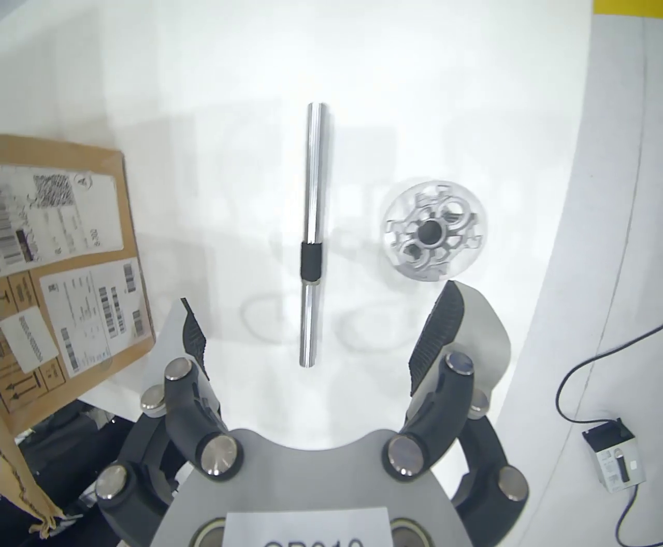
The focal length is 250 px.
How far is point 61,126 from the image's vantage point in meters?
0.266

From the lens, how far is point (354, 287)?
228 millimetres

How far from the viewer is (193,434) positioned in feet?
0.211

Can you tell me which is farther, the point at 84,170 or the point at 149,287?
the point at 149,287

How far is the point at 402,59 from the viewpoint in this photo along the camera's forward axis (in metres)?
0.170

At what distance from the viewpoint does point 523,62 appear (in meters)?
0.151

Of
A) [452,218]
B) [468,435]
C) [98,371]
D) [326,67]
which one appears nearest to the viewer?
[468,435]

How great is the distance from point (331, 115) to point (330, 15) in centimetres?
7.2

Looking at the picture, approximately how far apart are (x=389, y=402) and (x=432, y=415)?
20.4cm

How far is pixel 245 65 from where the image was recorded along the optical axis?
0.652 feet

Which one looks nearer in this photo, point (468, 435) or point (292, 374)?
point (468, 435)

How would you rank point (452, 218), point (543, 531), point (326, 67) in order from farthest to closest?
1. point (543, 531)
2. point (326, 67)
3. point (452, 218)

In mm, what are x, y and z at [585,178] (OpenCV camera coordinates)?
(712, -262, 633)

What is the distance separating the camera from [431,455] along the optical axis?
0.064 metres

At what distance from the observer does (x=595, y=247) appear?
65.4 centimetres

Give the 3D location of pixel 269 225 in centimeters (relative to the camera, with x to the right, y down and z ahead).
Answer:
(-5.3, -4.3, 23.3)

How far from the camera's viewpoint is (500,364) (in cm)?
8.1

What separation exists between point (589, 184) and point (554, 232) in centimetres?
75.6

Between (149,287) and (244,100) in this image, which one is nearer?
(244,100)

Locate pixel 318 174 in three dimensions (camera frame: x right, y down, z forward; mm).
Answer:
(-7, -80, 206)

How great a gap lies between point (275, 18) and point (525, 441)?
1.231m

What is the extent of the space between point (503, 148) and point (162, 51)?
30.2 centimetres

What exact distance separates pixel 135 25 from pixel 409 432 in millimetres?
374
